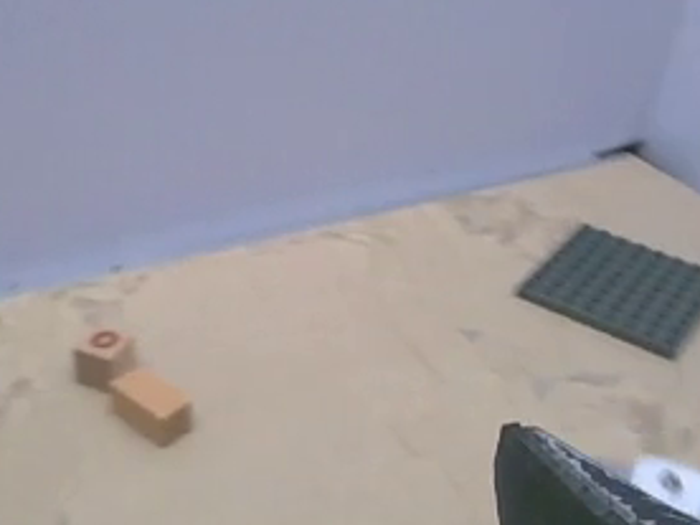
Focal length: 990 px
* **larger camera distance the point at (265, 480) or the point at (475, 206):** The point at (475, 206)
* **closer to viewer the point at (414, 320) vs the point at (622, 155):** The point at (414, 320)
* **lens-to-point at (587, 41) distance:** 95.4 centimetres
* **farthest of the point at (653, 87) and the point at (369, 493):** The point at (653, 87)
